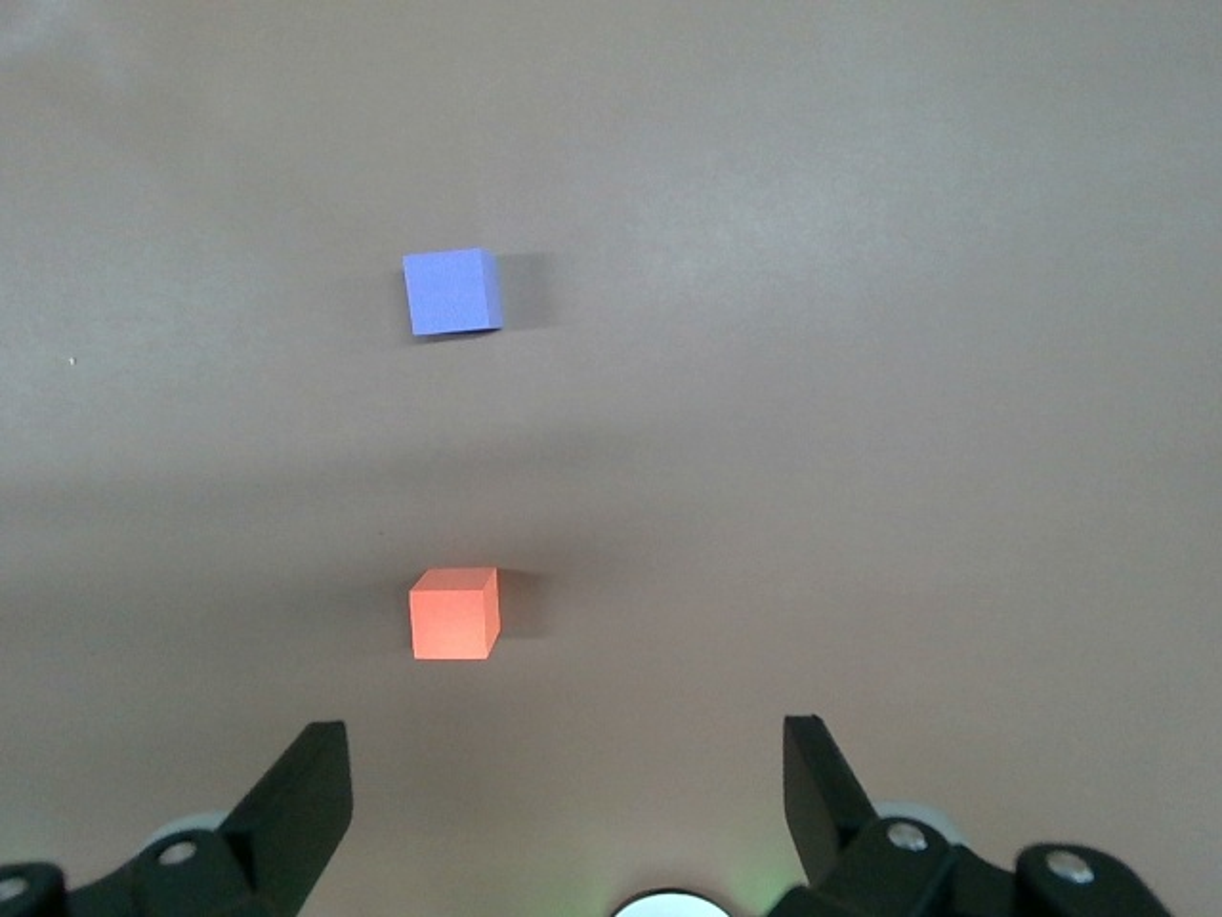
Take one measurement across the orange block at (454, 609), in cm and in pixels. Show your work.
Physical size: about 7.8 cm
Endpoints: (454, 568), (454, 658)
Size in pixels = 658 - 568 = 90 px
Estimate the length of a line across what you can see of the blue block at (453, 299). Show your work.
Physical size: about 6.0 cm
Endpoints: (448, 250), (457, 330)
Size in pixels = sqrt((457 - 448)^2 + (330 - 250)^2) = 81 px
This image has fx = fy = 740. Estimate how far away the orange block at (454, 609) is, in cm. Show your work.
Distance from the camera = focal length * physical size / size in pixels = 740 * 7.8 / 90 = 64.1 cm
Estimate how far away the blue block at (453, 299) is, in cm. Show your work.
Distance from the camera = focal length * physical size / size in pixels = 740 * 6.0 / 81 = 54.8 cm
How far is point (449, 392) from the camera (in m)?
0.638
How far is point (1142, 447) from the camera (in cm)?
62.3
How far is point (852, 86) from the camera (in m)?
0.578
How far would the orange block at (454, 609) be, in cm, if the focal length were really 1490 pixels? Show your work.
Distance from the camera = focal length * physical size / size in pixels = 1490 * 7.8 / 90 = 129.1 cm
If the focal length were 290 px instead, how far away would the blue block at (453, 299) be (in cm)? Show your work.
Distance from the camera = focal length * physical size / size in pixels = 290 * 6.0 / 81 = 21.5 cm
